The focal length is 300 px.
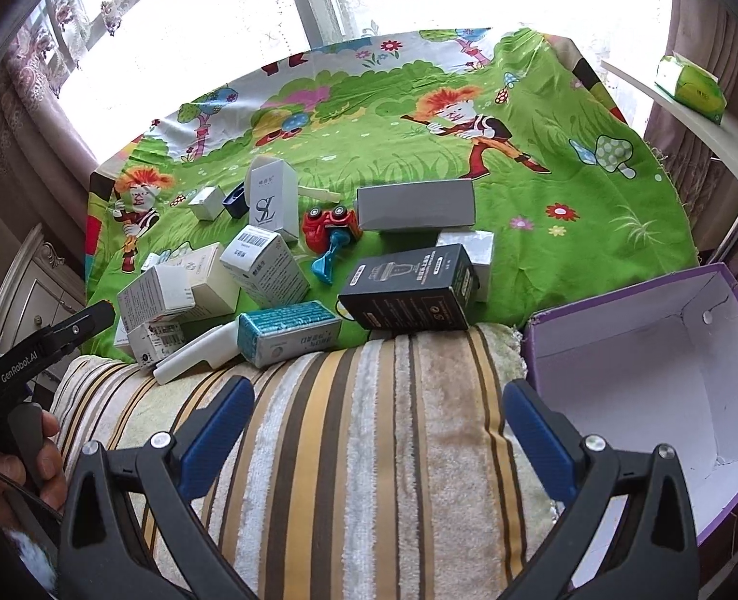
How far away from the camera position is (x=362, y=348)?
17.7 centimetres

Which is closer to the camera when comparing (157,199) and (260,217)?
(260,217)

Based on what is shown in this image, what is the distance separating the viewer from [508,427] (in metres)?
0.124

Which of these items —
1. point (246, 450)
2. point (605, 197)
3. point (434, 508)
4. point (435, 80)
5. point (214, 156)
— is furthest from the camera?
point (214, 156)

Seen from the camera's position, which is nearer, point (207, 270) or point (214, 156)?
point (207, 270)

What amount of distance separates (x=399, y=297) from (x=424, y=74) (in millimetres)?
490

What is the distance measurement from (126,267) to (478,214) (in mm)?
504

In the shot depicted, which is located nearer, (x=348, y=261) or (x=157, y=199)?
(x=348, y=261)

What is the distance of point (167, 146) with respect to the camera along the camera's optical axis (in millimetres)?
482

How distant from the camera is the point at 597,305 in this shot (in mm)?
185

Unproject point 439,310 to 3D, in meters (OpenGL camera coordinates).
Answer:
(0.041, -0.006, -0.170)

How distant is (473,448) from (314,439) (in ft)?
0.225

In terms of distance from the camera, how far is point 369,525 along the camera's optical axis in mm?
88

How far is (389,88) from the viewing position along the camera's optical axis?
1.457ft

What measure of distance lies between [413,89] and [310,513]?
574 millimetres

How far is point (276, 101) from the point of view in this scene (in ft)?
1.616

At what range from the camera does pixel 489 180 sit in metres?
0.287

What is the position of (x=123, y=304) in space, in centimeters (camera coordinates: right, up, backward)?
(-22.2, -0.6, -20.0)

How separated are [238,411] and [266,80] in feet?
2.193

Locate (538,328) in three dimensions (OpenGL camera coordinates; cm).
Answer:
(12.6, -2.2, -19.5)

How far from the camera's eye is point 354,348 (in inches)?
7.24

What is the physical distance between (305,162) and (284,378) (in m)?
0.342

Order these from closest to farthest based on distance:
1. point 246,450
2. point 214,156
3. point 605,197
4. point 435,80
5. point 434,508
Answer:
point 434,508, point 246,450, point 605,197, point 435,80, point 214,156
